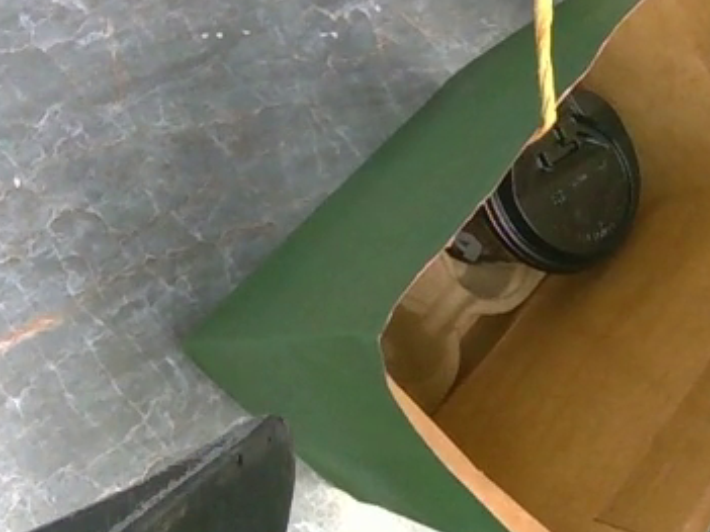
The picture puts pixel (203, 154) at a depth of 47.2 centimetres.
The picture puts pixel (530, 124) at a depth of 23.1 centimetres.
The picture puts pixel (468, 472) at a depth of 22.9 centimetres.
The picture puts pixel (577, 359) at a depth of 37.1 centimetres.
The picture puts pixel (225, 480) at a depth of 12.3 centimetres.
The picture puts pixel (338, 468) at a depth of 37.3 centimetres.
